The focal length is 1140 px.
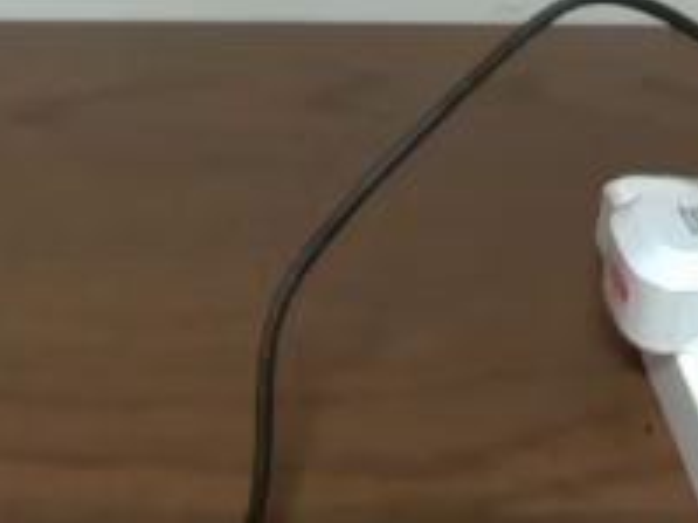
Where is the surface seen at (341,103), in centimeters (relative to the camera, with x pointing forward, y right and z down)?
(54.3, -0.2, -7.6)

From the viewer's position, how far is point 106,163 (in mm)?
493

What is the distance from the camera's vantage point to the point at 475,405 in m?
0.368

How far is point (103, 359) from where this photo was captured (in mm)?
386

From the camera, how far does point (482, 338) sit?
0.396 metres

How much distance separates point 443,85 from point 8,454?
0.295 meters

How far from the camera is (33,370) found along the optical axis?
1.249 ft

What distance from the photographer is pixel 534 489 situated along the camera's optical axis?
337mm

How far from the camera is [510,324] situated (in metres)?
0.403

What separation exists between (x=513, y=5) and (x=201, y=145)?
21.2 cm

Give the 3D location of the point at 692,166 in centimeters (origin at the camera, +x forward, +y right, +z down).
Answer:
(49.5, 15.3, -4.2)

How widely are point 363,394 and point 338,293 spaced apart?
0.184 ft

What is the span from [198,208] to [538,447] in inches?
7.15

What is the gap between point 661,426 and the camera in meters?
0.358

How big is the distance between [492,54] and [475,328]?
0.211 m

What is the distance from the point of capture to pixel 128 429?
35.9 cm

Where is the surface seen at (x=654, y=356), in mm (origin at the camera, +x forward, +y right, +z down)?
(363, 99, 30)
